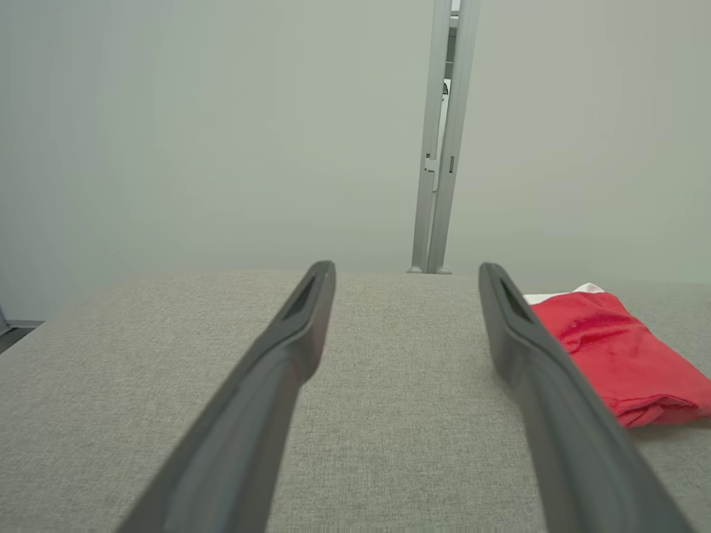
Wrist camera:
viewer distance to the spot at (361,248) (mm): 838
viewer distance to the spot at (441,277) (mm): 524
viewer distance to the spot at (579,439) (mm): 60
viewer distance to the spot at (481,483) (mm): 236
